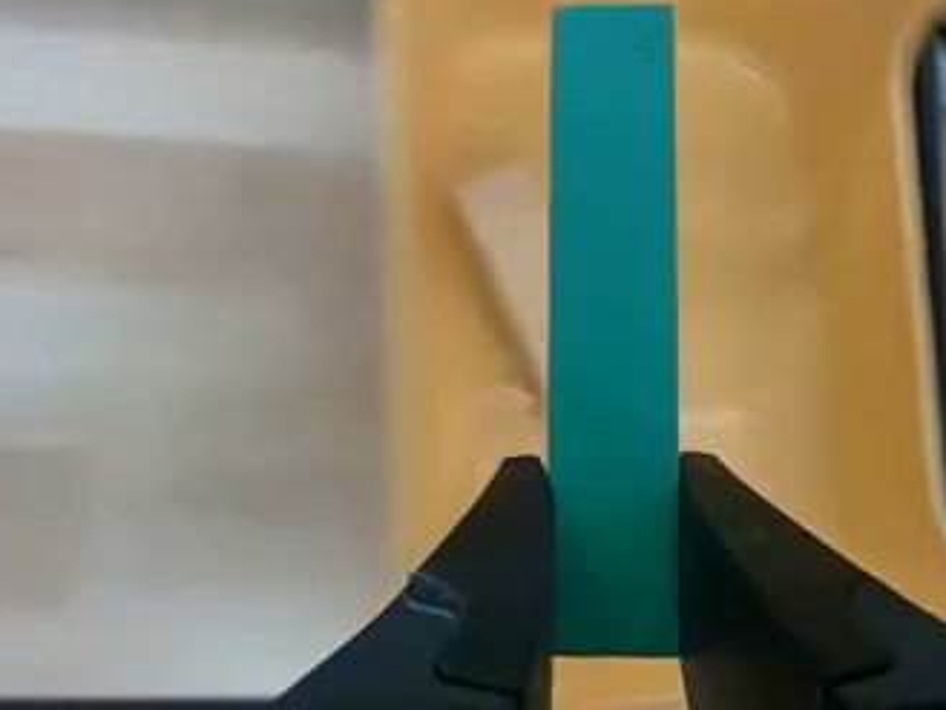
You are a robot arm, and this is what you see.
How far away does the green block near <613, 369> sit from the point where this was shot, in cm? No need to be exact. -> 10 centimeters
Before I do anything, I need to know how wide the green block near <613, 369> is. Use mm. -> 14 millimeters
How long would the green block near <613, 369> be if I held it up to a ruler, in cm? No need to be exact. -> 7 centimeters
